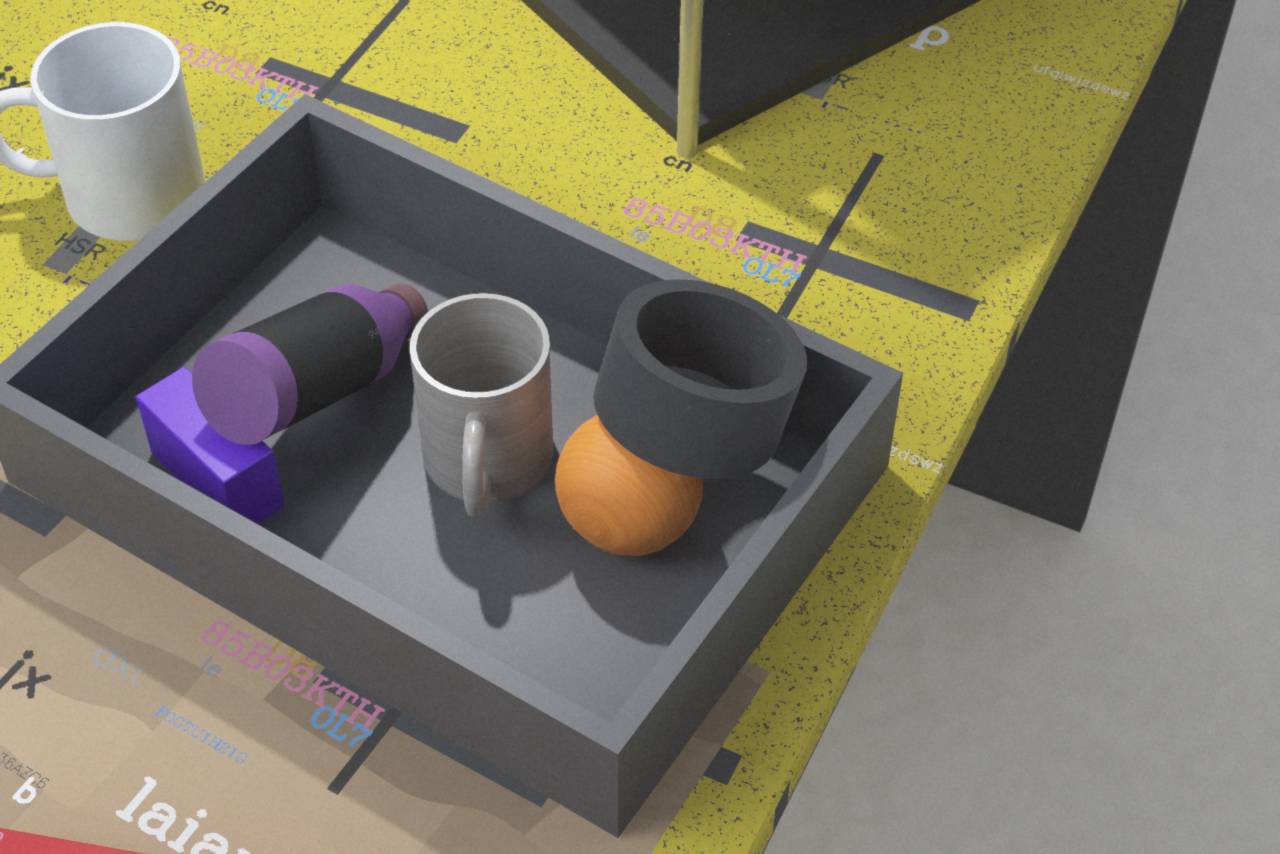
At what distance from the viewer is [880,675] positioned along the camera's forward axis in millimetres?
2002

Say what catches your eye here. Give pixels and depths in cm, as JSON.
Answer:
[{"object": "block", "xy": [208, 451], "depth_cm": 102.0}, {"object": "mug", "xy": [483, 423], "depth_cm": 100.0}]

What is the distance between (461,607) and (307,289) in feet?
0.78

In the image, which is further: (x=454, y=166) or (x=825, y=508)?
(x=454, y=166)

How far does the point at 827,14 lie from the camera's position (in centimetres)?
129.4

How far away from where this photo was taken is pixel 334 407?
1.10m

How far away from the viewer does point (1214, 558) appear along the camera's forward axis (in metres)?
2.10

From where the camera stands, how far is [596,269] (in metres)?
1.09

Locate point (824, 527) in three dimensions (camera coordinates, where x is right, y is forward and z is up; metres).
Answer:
(0.092, 1.021, -0.050)

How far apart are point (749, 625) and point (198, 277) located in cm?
37.0

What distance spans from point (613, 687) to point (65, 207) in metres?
0.46

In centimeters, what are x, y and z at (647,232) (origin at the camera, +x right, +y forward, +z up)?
(0.4, 119.0, 11.3)

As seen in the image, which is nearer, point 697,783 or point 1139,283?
point 697,783

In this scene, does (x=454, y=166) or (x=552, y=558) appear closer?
(x=552, y=558)

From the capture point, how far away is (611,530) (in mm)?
997

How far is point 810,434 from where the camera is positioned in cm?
108.1

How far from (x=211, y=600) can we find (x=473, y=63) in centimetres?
42.3

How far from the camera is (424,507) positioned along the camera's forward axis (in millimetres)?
1058
